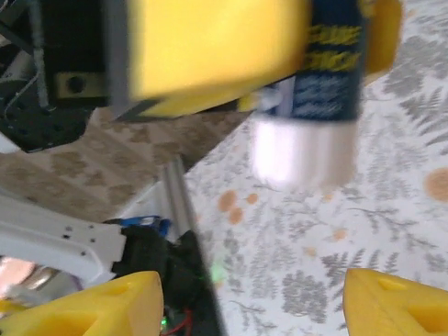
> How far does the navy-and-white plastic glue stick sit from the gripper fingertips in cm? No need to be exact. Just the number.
5
